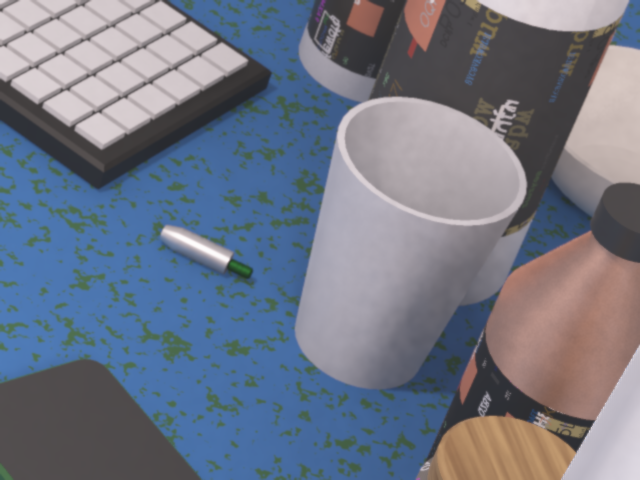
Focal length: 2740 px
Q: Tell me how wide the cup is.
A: 7.1 centimetres
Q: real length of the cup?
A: Around 12.2 centimetres long.
